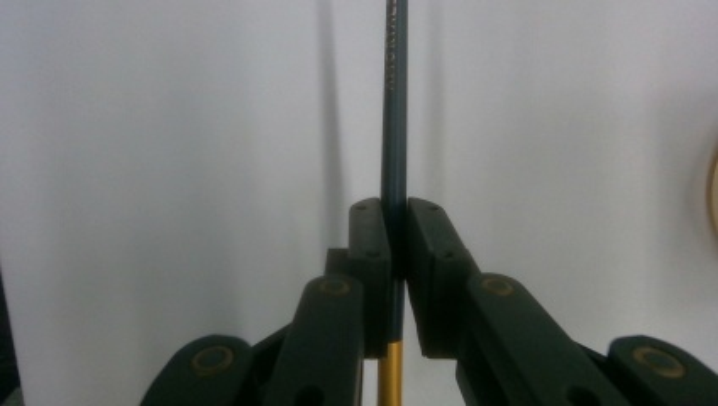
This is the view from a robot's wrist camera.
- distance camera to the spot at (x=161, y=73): 13.6 centimeters
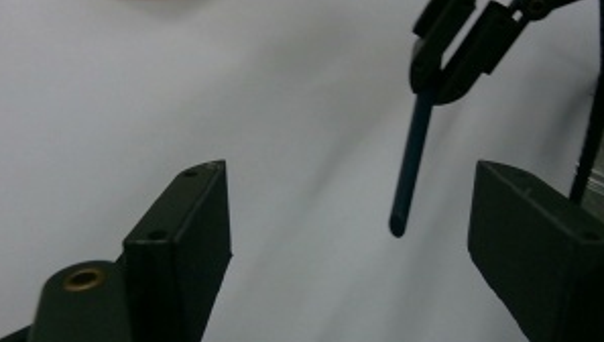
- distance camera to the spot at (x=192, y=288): 7.9 centimeters
